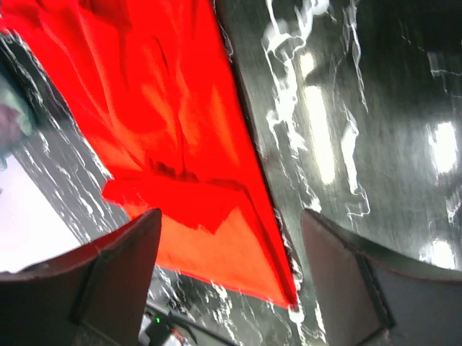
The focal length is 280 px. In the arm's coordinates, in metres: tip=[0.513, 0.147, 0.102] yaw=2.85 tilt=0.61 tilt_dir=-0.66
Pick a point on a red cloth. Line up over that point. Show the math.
Red cloth: pixel (138, 68)
Where the gripper would land: (295, 141)
Error right in the image: about -0.139 m
Error up in the image: about 0.035 m
Image right, in the arm's axes = (cos(yaw), sin(yaw)) = (cos(2.85), sin(2.85)) = (-0.958, 0.287)
Image up, in the arm's axes = (-sin(yaw), cos(yaw)) = (-0.287, -0.958)
Move = error right * image right + error up * image up = -0.139 * (-0.958, 0.287) + 0.035 * (-0.287, -0.958) = (0.123, -0.073) m
Goal = tip + move = (0.513, 0.147) + (0.123, -0.073) = (0.636, 0.074) m
Distance to move = sqrt(0.123^2 + (-0.073)^2) = 0.143 m
Lined up before moving (within 0.02 m)? 0.143 >= 0.02, so no
